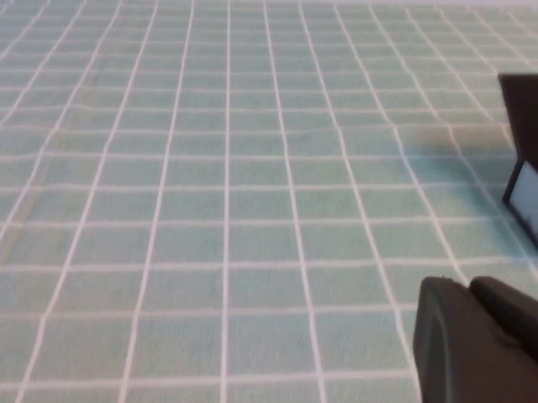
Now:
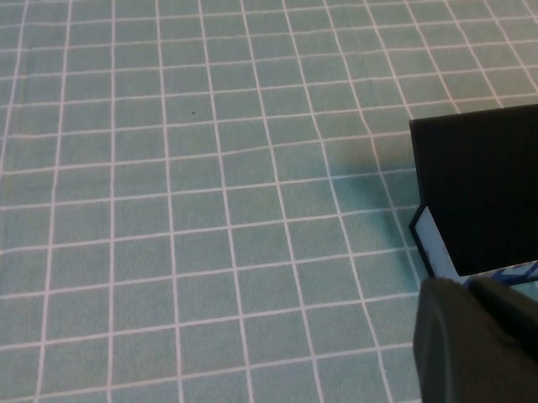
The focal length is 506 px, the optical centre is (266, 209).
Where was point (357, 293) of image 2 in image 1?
[446, 253]
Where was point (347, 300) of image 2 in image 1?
[434, 259]
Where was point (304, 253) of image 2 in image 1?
[378, 214]
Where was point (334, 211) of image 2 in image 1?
[412, 183]
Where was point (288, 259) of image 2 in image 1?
[359, 218]
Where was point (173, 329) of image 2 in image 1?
[221, 268]
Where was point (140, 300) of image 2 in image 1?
[186, 239]
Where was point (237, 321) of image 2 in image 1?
[298, 267]
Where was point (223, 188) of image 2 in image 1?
[285, 157]
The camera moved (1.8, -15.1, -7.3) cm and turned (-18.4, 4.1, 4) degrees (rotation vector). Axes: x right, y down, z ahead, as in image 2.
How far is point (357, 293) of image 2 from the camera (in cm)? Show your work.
Match in image 1: (446, 253)
Lens distortion: small
With the camera's turn undone = (446, 253) rotated by (18.4, -4.1, -4) degrees = (407, 77)
Shift in y = 77 - 293 = -216 px
Pixels from centre = 77 - 209 = -132 px
Depth = (focal length × move down - pixels from centre × move ahead) / shift = (506 × (-15.1) - (-132) × (-7.3)) / (-216) = (-7640.6 - 963.6) / (-216) = -8604.2 / (-216) = 39.8 cm
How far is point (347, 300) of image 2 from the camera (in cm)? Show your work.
Match in image 1: (434, 259)
Lens distortion: small
With the camera's turn undone = (434, 259) rotated by (18.4, -4.1, -4) degrees = (395, 84)
Shift in y = 84 - 300 = -216 px
Pixels from centre = 84 - 209 = -125 px
Depth = (focal length × move down - pixels from centre × move ahead) / shift = (506 × (-15.1) - (-125) × (-7.3)) / (-216) = (-7640.6 - 912.5) / (-216) = -8553.1 / (-216) = 39.6 cm
